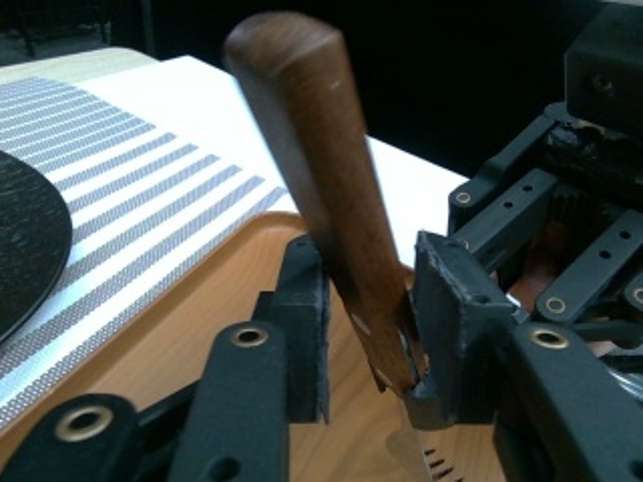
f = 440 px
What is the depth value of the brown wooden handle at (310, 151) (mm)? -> It's roughly 74mm from the lens.
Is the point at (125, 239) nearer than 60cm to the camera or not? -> yes
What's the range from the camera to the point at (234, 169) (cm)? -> 37.1cm.
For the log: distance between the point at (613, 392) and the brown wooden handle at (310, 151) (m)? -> My estimate is 0.057m.
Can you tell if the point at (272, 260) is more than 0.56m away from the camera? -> no
